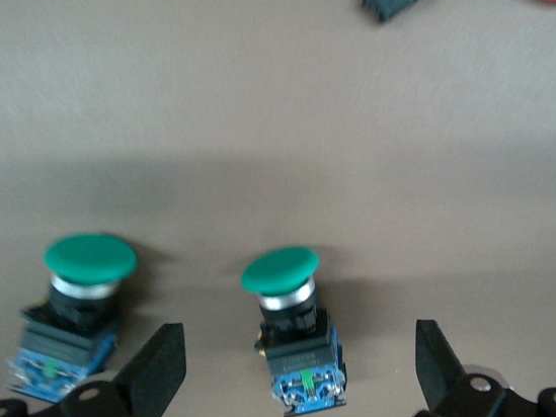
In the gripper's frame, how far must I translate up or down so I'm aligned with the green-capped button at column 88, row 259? 0.024 m up
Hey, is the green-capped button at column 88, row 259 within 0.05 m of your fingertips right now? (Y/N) N
